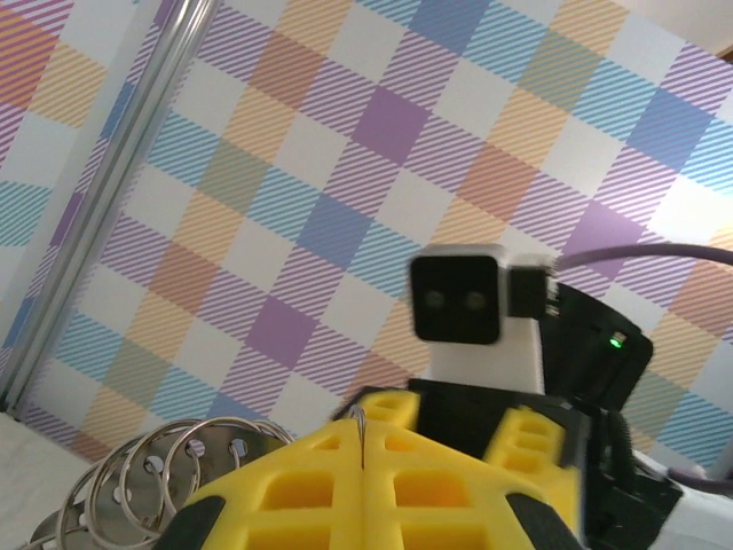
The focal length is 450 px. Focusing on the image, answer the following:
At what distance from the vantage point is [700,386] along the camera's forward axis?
2.174 ft

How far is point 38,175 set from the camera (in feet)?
1.868

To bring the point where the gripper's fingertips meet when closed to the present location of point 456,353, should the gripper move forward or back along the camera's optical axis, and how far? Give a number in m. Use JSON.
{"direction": "forward", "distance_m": 0.111}

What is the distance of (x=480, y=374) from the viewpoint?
20.0 centimetres

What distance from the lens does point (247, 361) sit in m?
0.702

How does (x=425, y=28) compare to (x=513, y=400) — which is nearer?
(x=513, y=400)

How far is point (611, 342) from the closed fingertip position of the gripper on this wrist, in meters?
0.203

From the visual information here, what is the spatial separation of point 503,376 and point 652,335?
1.954 feet

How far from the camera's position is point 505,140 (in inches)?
25.55

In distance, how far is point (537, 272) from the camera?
0.182 metres

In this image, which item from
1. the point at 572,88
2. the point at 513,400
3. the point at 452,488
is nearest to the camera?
the point at 452,488

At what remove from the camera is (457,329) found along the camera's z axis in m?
0.198

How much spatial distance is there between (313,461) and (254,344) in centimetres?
64.9

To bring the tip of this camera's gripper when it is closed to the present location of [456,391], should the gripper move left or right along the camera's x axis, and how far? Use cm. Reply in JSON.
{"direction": "right", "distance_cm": 4.1}

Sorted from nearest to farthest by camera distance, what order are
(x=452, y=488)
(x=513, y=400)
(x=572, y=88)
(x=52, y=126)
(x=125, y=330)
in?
1. (x=452, y=488)
2. (x=513, y=400)
3. (x=52, y=126)
4. (x=572, y=88)
5. (x=125, y=330)

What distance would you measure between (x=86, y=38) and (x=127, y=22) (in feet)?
0.227

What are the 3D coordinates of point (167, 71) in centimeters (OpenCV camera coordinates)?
(-28.2, -30.1, 65.4)

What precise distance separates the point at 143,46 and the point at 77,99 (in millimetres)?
128

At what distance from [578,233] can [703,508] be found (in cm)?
43.7

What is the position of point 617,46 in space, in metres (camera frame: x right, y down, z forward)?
(0.365, -0.325, 0.629)

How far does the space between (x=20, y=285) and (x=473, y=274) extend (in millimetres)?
698

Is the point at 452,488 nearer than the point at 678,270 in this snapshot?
Yes

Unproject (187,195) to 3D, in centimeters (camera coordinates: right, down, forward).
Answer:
(-26.5, -12.4, 68.8)

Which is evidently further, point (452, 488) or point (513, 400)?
point (513, 400)

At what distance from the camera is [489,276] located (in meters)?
0.188

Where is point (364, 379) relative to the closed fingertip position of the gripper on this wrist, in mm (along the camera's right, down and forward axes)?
(7, 124, 600)

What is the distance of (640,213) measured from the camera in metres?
0.647
